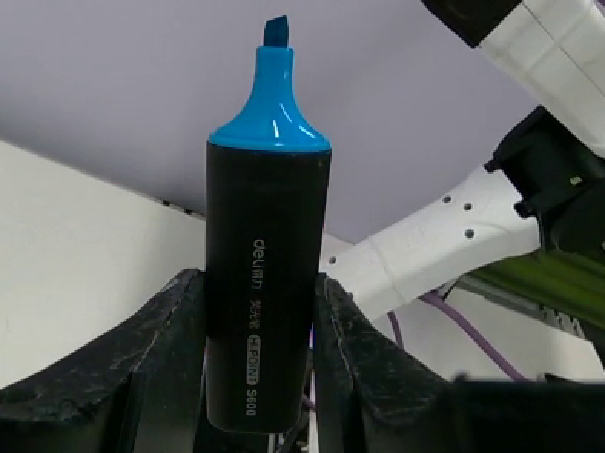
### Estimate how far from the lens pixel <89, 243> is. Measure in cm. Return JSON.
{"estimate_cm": 63.5}

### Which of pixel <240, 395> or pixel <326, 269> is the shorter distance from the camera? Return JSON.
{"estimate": "pixel <240, 395>"}

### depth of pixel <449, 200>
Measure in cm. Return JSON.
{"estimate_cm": 46.4}

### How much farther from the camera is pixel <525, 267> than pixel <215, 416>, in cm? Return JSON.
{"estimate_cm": 265.0}

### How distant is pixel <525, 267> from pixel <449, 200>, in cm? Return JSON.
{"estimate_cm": 243.9}

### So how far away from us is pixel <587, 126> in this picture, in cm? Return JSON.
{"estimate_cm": 37.3}

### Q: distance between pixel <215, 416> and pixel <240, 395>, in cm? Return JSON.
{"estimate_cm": 3.5}

